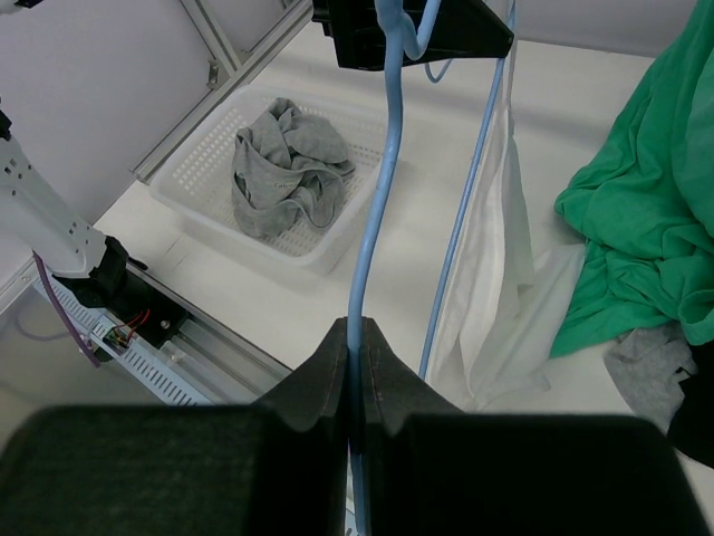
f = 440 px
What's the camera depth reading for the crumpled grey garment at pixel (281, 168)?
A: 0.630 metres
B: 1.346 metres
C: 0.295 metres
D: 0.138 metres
A
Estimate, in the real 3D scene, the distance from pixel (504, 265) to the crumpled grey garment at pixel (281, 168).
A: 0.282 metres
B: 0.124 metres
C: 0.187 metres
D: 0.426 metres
D
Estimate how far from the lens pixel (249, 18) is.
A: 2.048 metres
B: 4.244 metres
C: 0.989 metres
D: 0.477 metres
C
